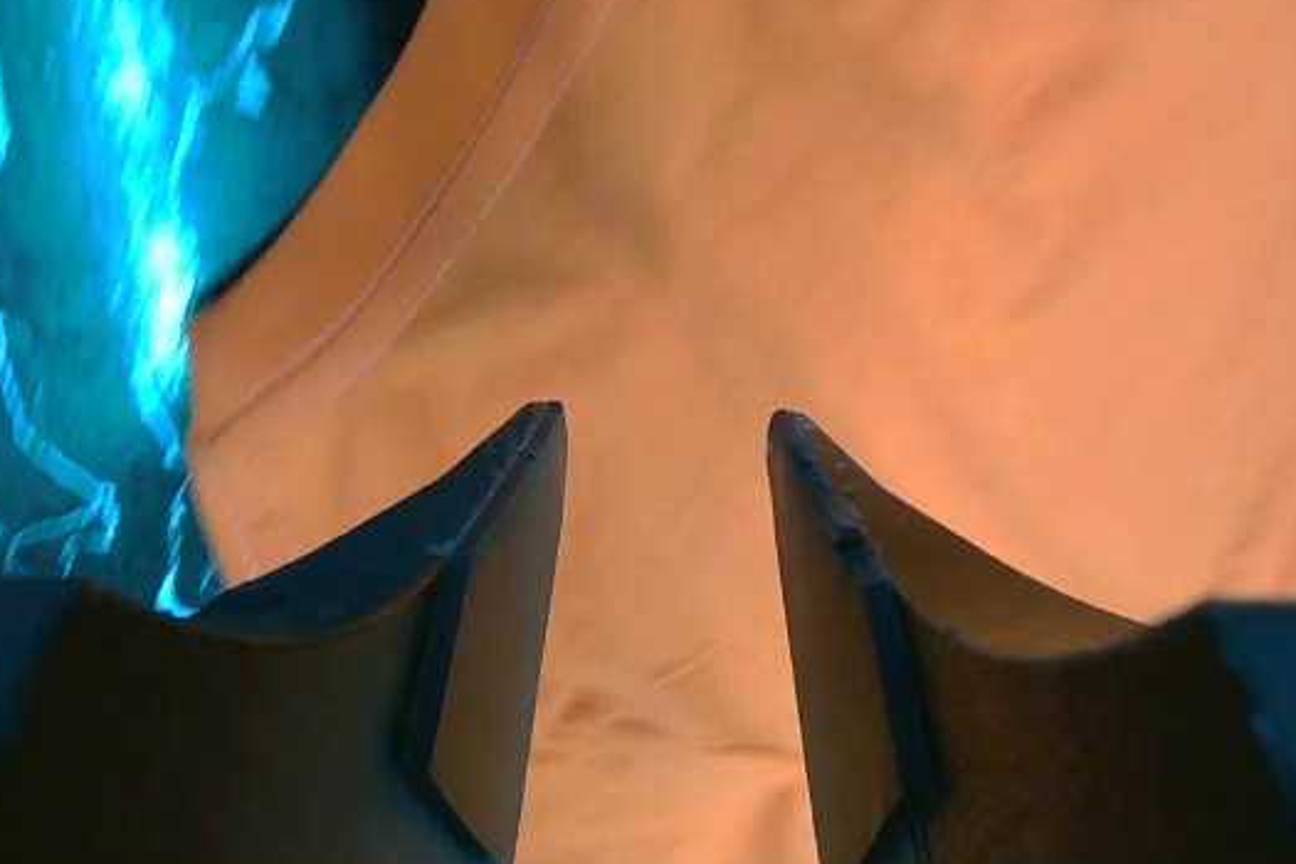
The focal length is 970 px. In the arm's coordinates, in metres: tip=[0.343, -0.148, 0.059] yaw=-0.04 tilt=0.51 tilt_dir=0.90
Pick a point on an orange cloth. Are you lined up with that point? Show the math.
Orange cloth: at (956, 82)
Where the gripper would land: (593, 304)
Offset right in the picture ≈ 0.074 m
Offset up in the picture ≈ 0.040 m
Picture right, in the arm's axes = (cos(yaw), sin(yaw)) = (cos(-0.04), sin(-0.04)) = (0.999, -0.040)
Picture up, in the arm's axes = (-sin(yaw), cos(yaw)) = (0.040, 0.999)
Move = offset right × picture right + offset up × picture up = 0.074 × (0.999, -0.040) + 0.040 × (0.040, 0.999) = (0.076, 0.037) m
New position = tip + move = (0.343, -0.148) + (0.076, 0.037) = (0.419, -0.111) m
Length of the move = √(0.076² + 0.037²) = 0.085 m
Lined up (within 0.02 m)? 0.085 ≥ 0.02, so no
